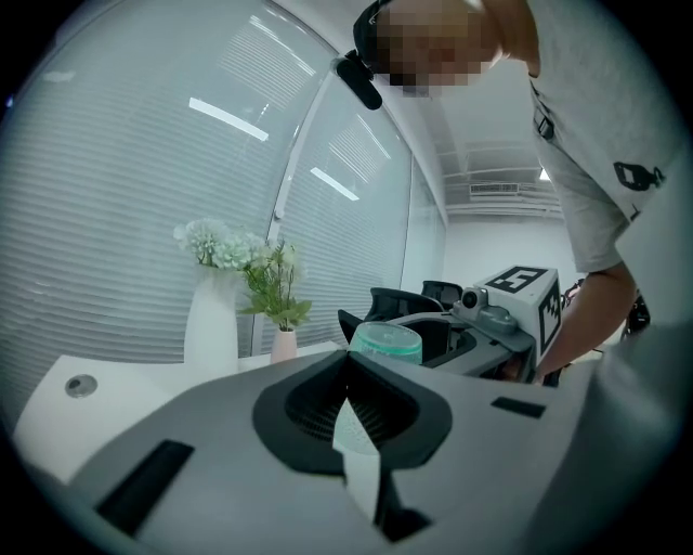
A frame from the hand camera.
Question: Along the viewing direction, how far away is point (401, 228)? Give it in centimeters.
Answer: 120cm.

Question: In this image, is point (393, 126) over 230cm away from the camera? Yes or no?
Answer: No.

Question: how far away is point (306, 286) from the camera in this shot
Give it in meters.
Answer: 0.61m.

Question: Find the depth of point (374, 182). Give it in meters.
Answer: 0.89m.

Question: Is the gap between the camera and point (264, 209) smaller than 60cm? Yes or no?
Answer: Yes.

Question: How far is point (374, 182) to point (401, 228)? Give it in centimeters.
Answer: 45cm.

